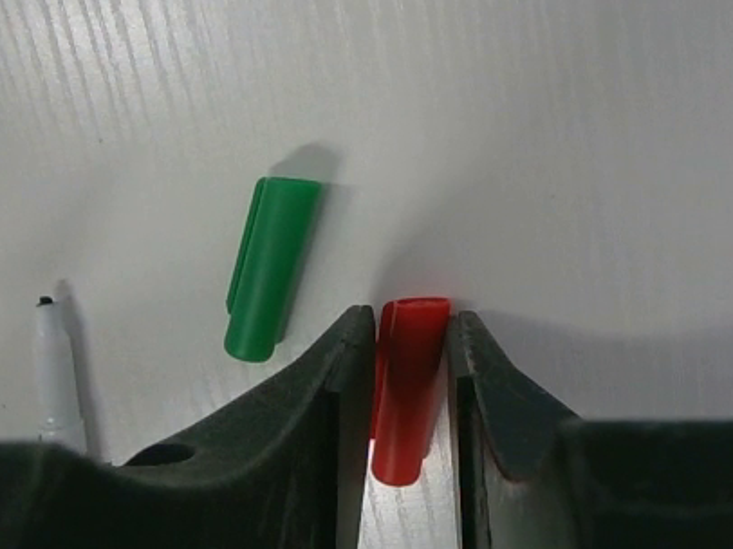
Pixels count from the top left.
Suppose the green pen cap at (284, 206) stays put and the red cap at (412, 333) is blown away from it. Would the red cap at (412, 333) drift to the right in the photo?
A: no
B: yes

B

If a robot that mixes up left and right were told to grab the one on the right in this view, which of the green pen cap at (284, 206) or the red cap at (412, 333) would it grab?
A: the green pen cap
B: the red cap

A

